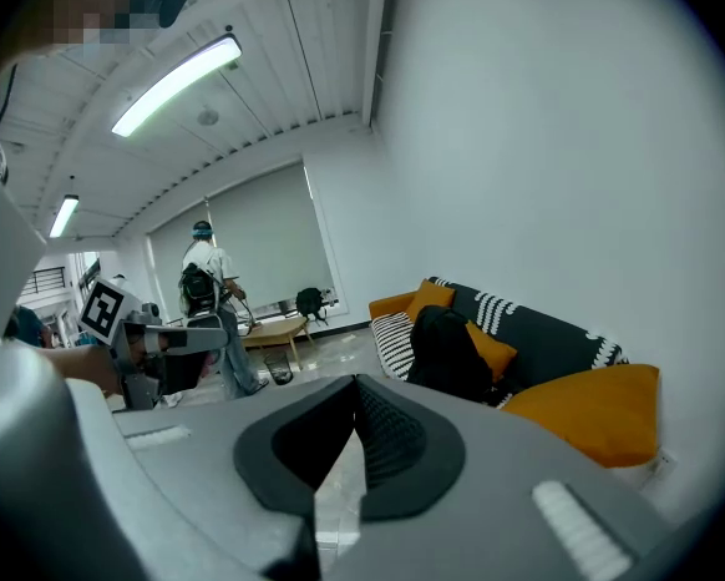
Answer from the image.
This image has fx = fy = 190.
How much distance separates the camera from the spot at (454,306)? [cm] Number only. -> 121
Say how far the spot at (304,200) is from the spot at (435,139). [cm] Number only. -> 178
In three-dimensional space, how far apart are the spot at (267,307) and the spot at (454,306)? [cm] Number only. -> 240
